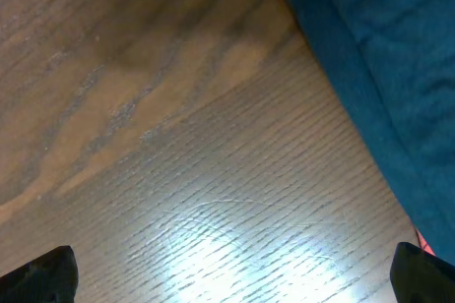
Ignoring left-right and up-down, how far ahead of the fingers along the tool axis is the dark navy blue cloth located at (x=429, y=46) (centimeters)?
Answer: Something like 9.7 cm.
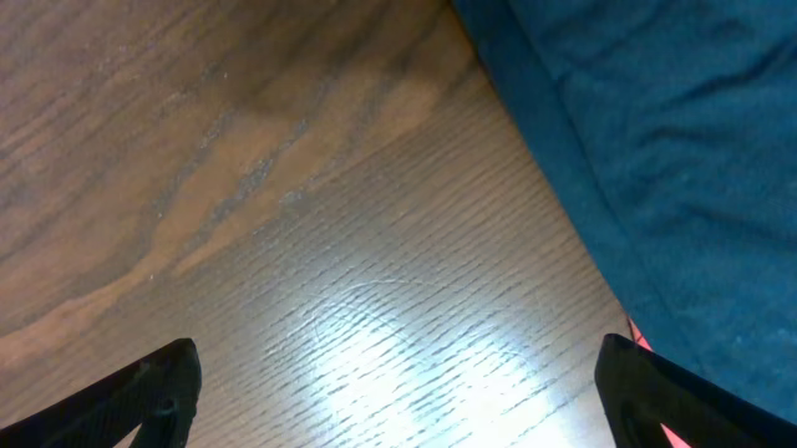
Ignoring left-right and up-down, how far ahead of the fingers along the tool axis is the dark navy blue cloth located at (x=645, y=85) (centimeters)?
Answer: Something like 9.7 cm.
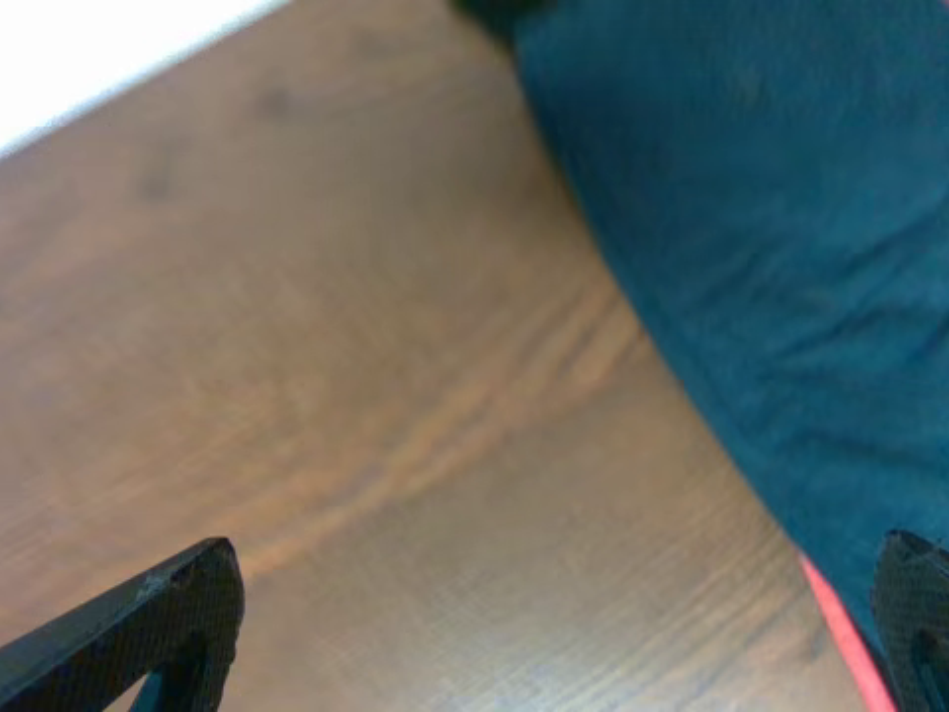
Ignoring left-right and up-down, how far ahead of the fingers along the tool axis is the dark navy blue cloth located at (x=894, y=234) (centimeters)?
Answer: Something like 26.8 cm.
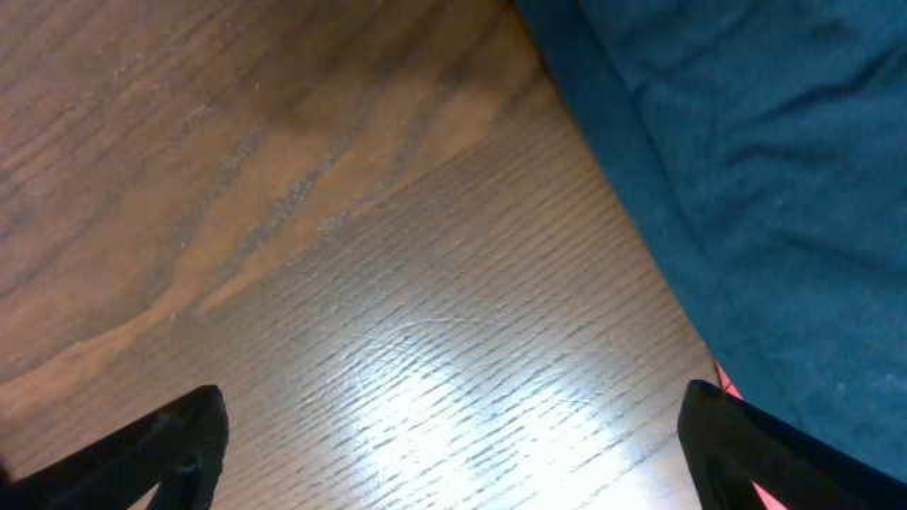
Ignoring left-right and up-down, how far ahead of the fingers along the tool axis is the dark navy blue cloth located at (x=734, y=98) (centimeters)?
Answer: Something like 9.7 cm.
